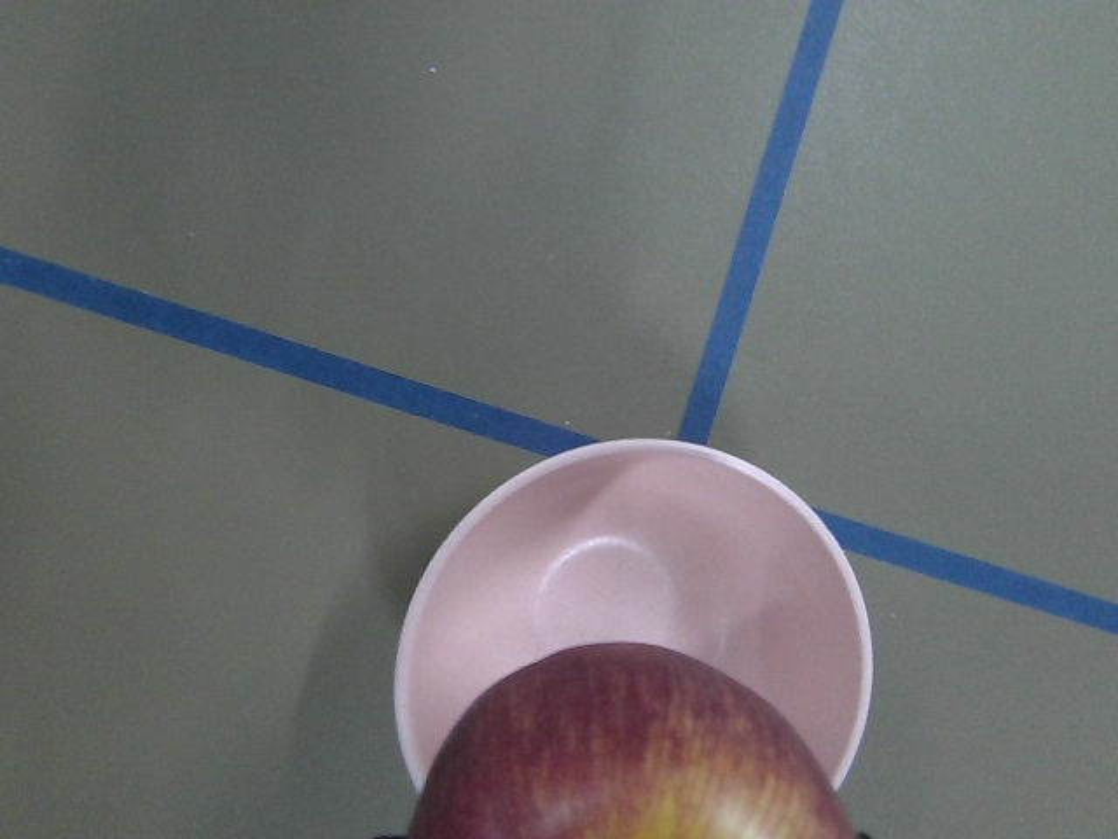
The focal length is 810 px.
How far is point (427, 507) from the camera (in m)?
0.25
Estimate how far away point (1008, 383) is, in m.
0.27
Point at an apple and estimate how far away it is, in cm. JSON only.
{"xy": [607, 741], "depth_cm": 14.1}
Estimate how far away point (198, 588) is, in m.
0.25
